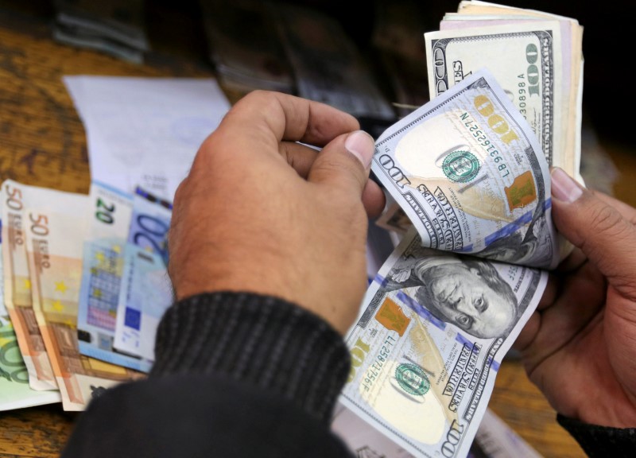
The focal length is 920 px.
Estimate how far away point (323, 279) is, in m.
0.38
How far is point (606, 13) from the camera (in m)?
0.78
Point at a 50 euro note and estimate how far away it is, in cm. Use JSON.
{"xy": [63, 296], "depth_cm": 51.2}
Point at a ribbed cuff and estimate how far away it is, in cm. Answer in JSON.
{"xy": [255, 347], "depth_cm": 35.1}
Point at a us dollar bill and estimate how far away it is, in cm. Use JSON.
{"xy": [472, 175], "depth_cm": 47.6}
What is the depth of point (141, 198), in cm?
59.7
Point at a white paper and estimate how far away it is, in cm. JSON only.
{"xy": [145, 126], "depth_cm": 65.9}
